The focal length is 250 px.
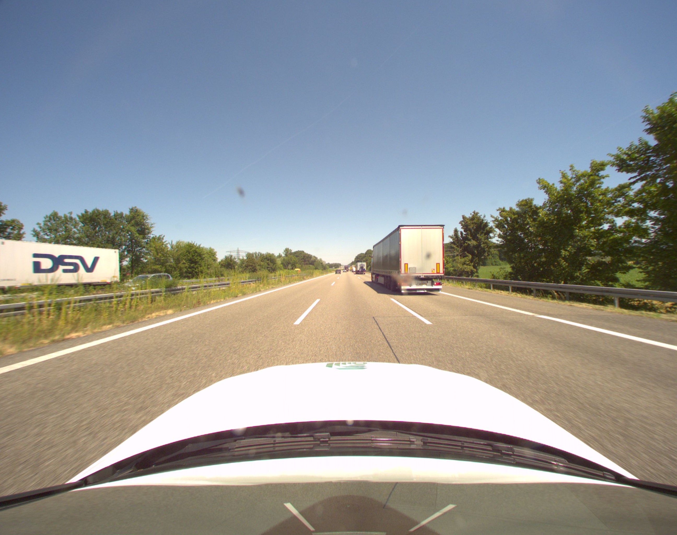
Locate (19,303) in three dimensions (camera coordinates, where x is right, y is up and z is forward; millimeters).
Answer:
(-8265, -955, 6469)

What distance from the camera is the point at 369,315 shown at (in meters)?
8.52

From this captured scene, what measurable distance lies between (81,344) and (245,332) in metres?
3.30

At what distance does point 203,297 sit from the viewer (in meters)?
12.7

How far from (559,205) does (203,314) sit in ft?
67.5

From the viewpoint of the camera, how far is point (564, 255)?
16819mm

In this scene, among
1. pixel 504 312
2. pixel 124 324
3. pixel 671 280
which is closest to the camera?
pixel 124 324

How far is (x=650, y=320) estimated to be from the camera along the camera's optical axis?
730 cm

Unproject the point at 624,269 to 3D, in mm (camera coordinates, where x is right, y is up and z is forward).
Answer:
(15956, -209, 14366)

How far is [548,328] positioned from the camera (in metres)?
6.36

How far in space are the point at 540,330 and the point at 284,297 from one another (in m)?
11.4

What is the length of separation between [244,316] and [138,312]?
135 inches

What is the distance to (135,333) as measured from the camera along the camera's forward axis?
248 inches

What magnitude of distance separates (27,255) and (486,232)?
40.4 metres

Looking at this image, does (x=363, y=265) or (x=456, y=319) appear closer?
(x=456, y=319)

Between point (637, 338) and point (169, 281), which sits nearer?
point (637, 338)

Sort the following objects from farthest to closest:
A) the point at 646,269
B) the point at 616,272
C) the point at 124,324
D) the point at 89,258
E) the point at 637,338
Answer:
1. the point at 89,258
2. the point at 616,272
3. the point at 646,269
4. the point at 124,324
5. the point at 637,338

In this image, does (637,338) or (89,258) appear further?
(89,258)

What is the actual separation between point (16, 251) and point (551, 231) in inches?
1329

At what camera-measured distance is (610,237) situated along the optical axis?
15681 millimetres

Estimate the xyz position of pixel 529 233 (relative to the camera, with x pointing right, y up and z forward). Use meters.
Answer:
(13.84, 2.34, 18.78)

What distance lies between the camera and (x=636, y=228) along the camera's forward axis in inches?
467

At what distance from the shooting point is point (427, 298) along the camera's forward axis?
13.0 m
